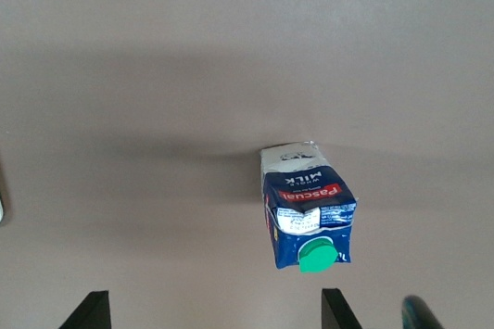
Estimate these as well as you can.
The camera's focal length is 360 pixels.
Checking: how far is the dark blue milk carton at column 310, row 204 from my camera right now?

308 mm

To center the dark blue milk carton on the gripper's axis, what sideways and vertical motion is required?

right by 73 mm / up by 9 mm

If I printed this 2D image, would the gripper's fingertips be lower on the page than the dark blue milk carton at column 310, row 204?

yes

